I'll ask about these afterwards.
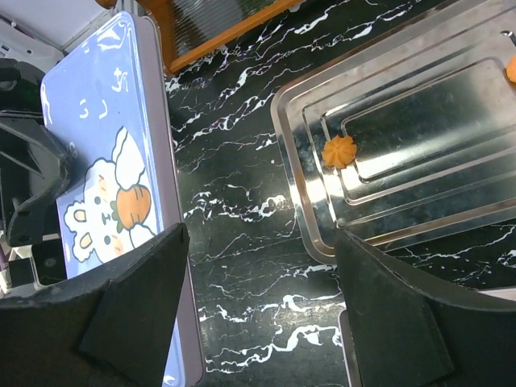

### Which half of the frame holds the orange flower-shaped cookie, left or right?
right

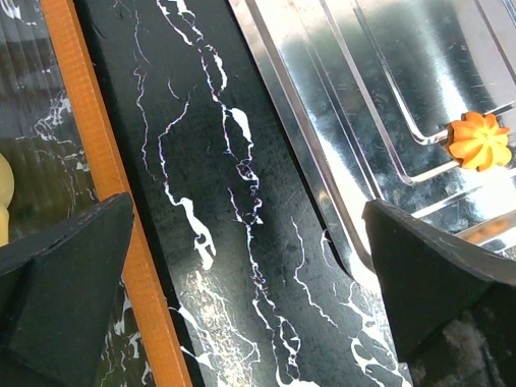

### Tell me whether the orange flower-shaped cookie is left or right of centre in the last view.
right

